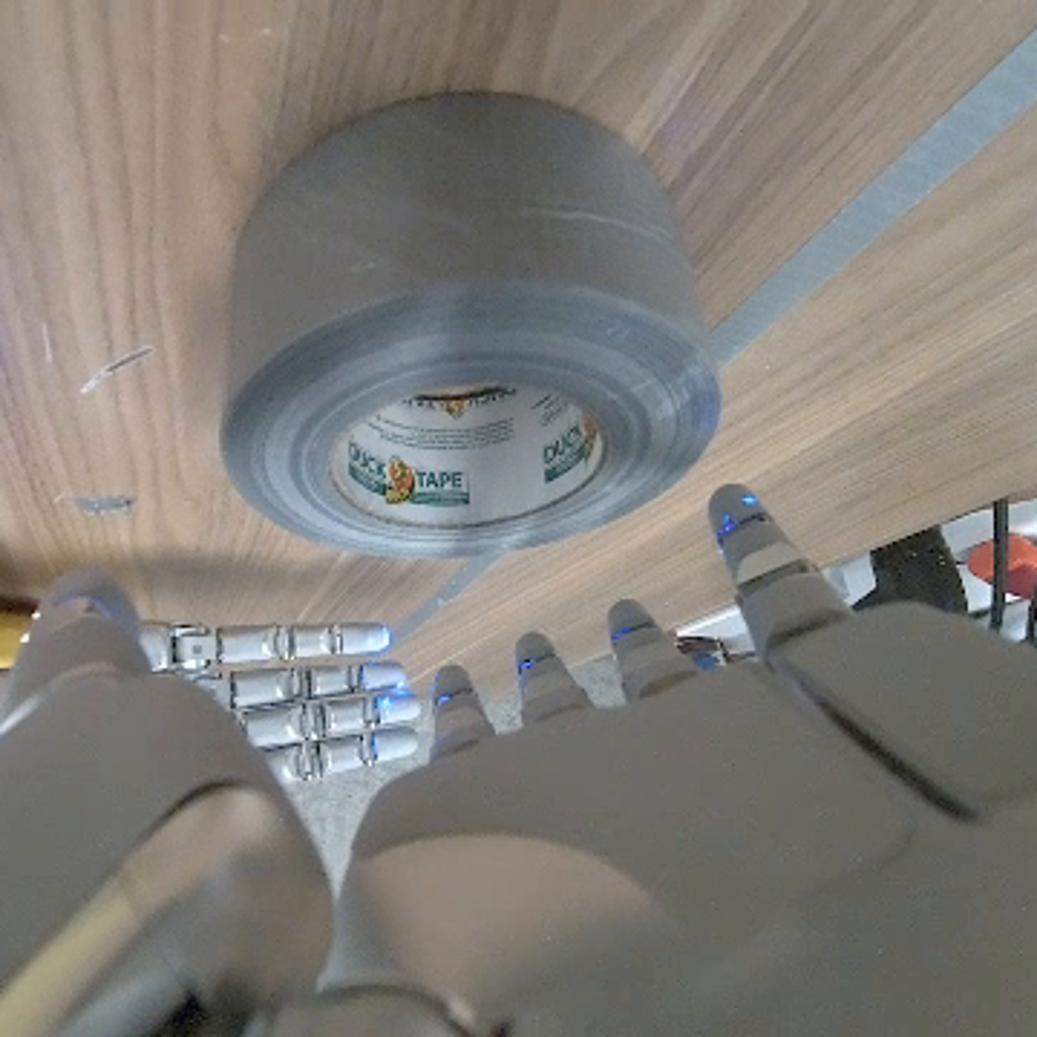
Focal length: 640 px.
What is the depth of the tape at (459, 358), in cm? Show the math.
Real size: about 11.2 cm
Edge pixels: (233, 312), (713, 342)
Size in the image = sqrt((713 - 233)^2 + (342 - 312)^2) = 481 px
Depth = focal length * real size / size in the image = 640 * 11.2 / 481 = 14.9 cm
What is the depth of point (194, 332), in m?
0.202
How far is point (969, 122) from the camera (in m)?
0.154
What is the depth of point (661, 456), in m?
0.185
